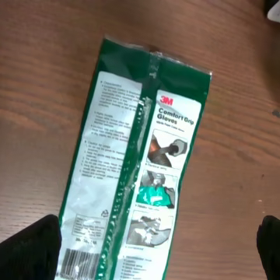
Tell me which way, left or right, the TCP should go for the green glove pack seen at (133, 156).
left

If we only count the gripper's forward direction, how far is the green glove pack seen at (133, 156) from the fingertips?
7 inches

